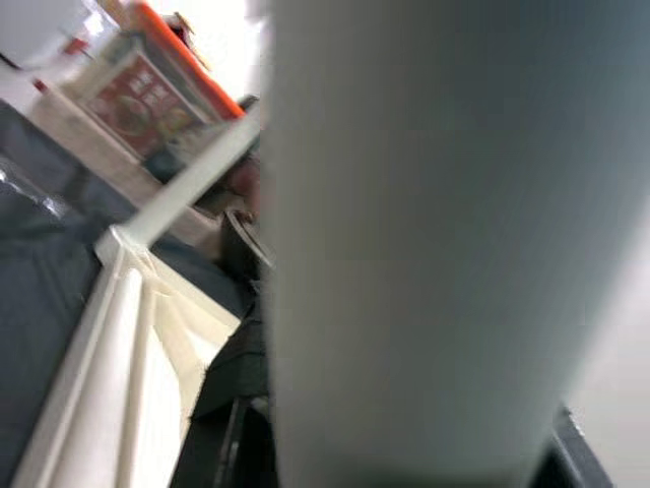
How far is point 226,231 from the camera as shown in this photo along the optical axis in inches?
37.86

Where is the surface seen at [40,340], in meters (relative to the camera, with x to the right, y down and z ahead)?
(-0.236, 0.078, 0.336)

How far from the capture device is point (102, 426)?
27.2cm

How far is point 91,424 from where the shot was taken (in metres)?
0.270

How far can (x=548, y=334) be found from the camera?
0.175 feet

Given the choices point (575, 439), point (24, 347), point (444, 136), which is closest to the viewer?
point (444, 136)

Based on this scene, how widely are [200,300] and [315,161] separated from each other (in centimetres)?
57.1

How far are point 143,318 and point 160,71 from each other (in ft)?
2.557

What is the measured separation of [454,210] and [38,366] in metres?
0.372

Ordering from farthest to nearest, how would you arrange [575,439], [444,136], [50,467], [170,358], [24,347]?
[170,358] > [24,347] > [50,467] > [575,439] > [444,136]

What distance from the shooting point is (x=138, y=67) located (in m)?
0.985

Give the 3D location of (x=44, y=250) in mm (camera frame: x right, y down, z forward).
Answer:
(-299, 6, 433)

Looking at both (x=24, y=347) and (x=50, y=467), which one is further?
(x=24, y=347)

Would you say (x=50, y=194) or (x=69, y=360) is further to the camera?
(x=50, y=194)

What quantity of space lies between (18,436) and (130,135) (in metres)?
0.923

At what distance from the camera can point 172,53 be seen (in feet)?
3.298

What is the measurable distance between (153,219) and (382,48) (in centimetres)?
54.7

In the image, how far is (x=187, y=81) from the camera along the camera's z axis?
1.039 m

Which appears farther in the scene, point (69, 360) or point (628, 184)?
point (69, 360)

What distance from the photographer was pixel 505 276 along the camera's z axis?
0.155ft

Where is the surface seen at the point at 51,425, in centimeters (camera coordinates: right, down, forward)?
(-18.2, 11.8, 27.1)

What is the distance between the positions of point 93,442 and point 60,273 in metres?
0.232

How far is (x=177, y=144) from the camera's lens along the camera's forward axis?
3.473 feet
